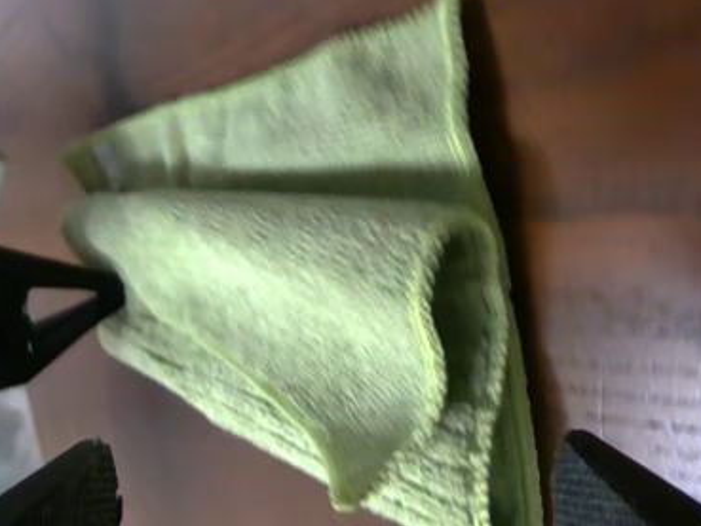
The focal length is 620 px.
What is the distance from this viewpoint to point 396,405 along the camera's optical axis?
141mm

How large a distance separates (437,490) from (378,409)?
23 millimetres

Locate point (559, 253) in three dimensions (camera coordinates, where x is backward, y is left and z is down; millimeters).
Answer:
(-121, -40, -2)

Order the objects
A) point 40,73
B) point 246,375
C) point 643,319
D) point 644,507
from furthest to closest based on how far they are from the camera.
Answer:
point 40,73, point 246,375, point 643,319, point 644,507

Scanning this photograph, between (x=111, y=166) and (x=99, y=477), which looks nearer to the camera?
(x=99, y=477)

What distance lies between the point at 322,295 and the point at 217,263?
0.191ft

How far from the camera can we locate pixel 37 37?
0.422 meters

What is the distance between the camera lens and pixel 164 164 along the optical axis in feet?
0.875

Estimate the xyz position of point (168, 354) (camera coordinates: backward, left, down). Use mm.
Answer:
(-261, 78, 39)

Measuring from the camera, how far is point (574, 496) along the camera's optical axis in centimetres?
8.4

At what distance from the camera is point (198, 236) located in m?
0.199

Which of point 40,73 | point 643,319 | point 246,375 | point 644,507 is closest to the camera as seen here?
point 644,507

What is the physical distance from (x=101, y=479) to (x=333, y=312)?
72 mm

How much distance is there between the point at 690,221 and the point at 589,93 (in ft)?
0.090

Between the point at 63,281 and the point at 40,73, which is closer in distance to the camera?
the point at 63,281

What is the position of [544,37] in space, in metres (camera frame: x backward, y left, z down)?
(-0.114, -0.035, -0.041)

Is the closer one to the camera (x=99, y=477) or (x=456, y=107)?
(x=99, y=477)

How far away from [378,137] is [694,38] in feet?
0.236

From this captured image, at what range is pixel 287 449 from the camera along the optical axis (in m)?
0.191

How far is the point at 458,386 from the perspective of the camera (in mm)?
133

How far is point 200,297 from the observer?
22.2 centimetres

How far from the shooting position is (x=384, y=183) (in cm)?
15.3

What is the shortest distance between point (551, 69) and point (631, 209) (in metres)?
0.029
